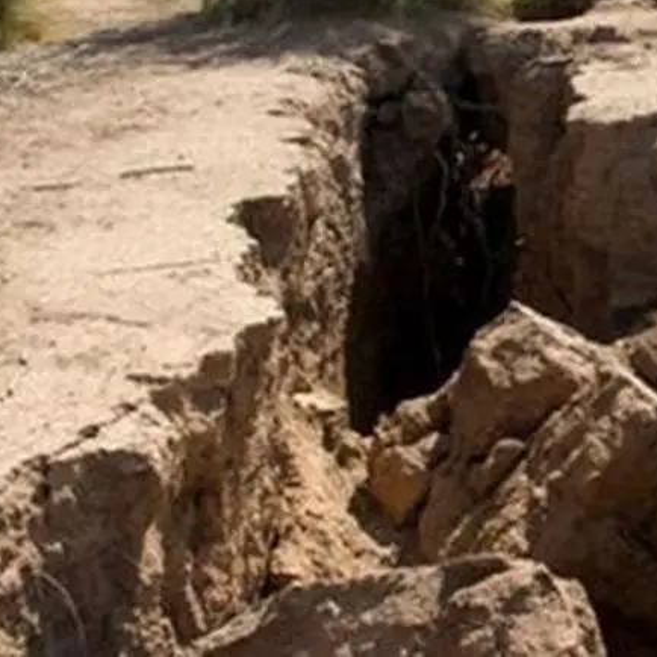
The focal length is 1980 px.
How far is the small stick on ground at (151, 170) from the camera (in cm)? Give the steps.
Edge pixels: (117, 176), (194, 164)
Real size ≈ 30.6 cm
Size in the image = sqrt((194 - 117)^2 + (176 - 164)^2) = 78 px
Distance from the camera = focal length * real size / size in the image = 1980 * 30.6 / 78 = 776.8 cm
